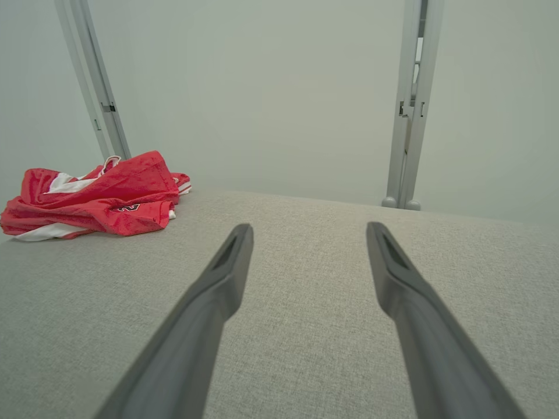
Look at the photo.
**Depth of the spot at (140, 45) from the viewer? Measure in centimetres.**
93.4 cm.

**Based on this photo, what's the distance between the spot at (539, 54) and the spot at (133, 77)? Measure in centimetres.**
113.7 cm.

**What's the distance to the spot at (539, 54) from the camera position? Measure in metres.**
0.540 m.

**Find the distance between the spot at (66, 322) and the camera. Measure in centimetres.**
30.5 cm.

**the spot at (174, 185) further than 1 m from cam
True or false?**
False.

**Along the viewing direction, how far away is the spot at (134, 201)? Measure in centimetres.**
49.8 cm.

